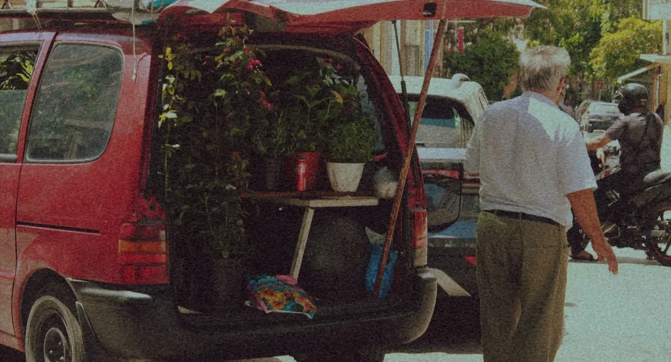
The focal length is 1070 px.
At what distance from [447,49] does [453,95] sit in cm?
3151

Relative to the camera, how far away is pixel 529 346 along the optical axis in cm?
503

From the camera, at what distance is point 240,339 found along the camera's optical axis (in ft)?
15.9

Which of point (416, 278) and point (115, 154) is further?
point (416, 278)

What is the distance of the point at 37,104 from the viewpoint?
524 cm

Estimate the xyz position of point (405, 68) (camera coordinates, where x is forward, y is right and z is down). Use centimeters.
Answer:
(3066, 200, -324)

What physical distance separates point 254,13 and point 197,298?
1.41 m

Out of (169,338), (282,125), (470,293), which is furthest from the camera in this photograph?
(470,293)

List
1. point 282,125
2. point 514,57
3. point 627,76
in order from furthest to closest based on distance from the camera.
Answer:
point 627,76, point 514,57, point 282,125

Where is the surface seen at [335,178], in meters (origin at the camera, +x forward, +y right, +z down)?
(5.65, 0.00, -0.01)

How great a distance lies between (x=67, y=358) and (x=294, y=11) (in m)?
1.90

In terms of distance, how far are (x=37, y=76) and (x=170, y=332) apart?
60.2 inches

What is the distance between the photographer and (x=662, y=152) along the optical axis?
3409 centimetres

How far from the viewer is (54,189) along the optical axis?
497 cm

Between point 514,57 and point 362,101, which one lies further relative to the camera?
point 514,57

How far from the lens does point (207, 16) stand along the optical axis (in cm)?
502

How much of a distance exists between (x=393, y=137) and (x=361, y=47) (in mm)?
511

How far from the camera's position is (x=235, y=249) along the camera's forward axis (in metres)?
5.12

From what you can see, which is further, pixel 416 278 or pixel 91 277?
pixel 416 278

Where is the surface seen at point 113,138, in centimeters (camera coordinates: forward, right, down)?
(473, -98, -19)

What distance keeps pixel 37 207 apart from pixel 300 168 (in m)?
1.34

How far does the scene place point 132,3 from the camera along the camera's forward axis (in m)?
4.71

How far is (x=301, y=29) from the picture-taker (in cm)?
552
